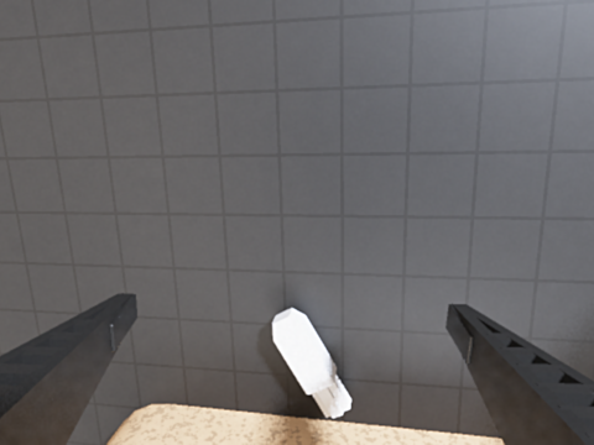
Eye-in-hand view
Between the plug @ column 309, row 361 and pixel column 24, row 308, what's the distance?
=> 5.7 in
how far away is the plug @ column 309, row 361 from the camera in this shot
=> 7.9 in
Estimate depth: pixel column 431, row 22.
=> 6.8 in
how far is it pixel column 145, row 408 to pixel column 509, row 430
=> 7.3 in
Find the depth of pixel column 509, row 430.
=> 4.2 in
